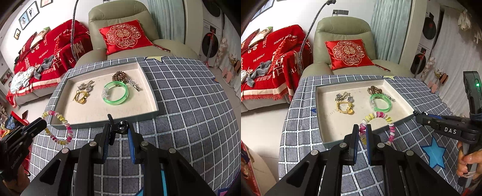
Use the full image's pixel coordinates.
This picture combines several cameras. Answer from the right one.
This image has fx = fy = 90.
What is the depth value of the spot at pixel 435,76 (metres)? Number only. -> 1.629
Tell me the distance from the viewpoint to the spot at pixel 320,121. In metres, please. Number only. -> 0.221
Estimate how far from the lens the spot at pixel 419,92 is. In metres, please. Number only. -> 0.450
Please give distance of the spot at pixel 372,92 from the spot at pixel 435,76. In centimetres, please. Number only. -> 219.4
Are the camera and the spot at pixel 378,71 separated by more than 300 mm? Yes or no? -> yes
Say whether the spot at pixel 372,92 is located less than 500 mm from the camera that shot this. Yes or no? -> yes
